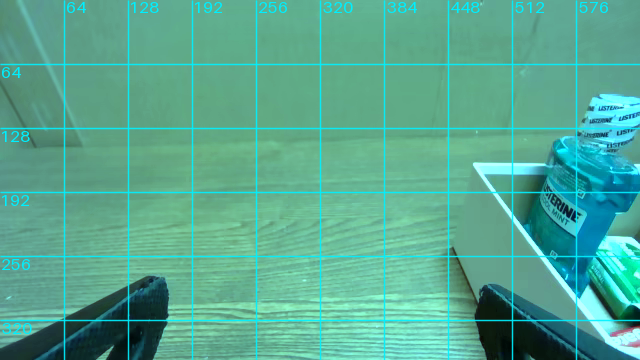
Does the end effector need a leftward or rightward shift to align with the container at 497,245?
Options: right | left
right
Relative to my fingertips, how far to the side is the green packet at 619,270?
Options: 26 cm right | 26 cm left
26 cm right
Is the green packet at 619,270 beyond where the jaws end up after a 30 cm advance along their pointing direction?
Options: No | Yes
No
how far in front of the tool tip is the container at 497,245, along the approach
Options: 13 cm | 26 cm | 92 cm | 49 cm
13 cm
